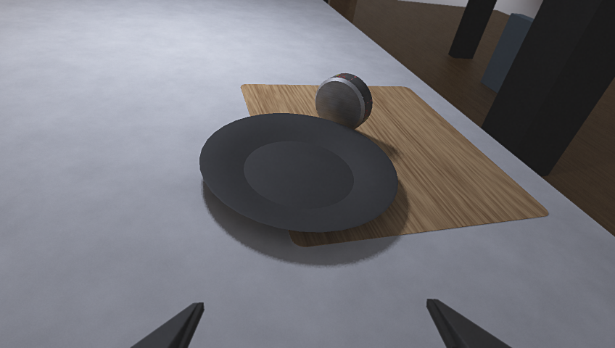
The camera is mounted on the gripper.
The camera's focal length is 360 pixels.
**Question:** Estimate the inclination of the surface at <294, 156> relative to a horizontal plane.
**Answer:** 0°

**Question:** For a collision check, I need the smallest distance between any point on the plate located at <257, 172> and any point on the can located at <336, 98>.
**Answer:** 0.005 meters

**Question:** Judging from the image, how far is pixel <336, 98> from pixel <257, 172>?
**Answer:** 0.176 meters

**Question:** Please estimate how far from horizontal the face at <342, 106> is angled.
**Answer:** 90°

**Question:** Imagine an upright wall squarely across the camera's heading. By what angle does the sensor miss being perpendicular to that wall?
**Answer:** 54°

